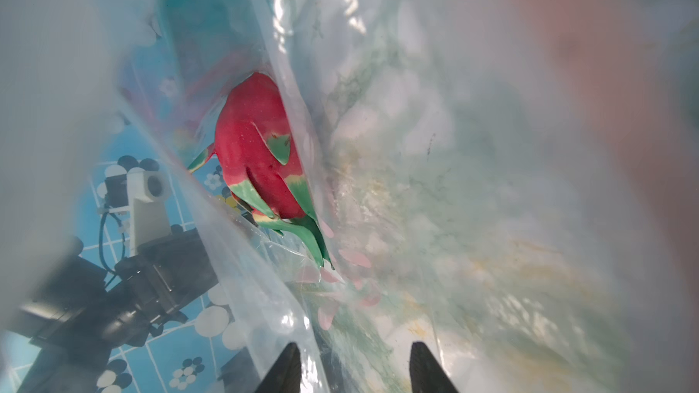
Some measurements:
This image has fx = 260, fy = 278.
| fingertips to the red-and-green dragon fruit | 8.0cm to the left / 3.6cm up / 14.6cm forward |
